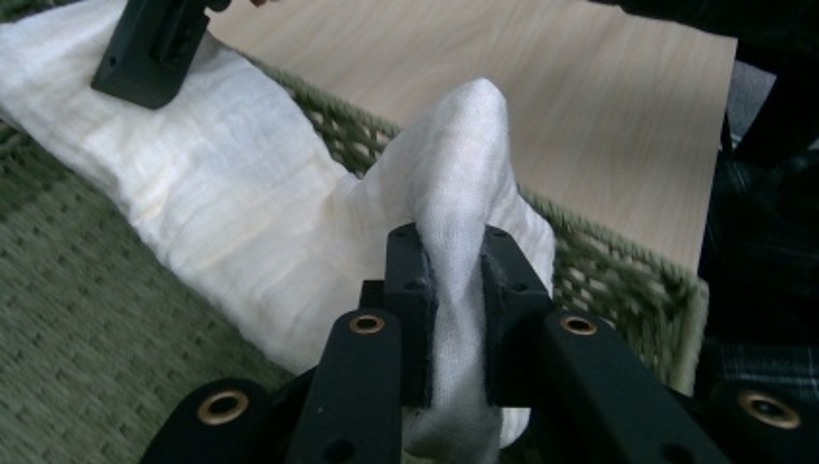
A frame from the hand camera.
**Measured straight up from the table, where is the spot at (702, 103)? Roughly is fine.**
~0 cm

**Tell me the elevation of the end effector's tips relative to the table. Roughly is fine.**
~15 cm

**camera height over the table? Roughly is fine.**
~25 cm

